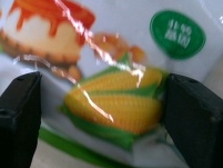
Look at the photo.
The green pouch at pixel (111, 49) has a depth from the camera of 9 cm.
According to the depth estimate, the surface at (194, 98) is 8 cm from the camera.
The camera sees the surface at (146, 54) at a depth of 9 cm.
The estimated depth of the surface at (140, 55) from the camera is 9 cm.
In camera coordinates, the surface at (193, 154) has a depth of 8 cm.
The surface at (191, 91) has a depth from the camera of 8 cm.
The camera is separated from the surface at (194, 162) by 8 cm.
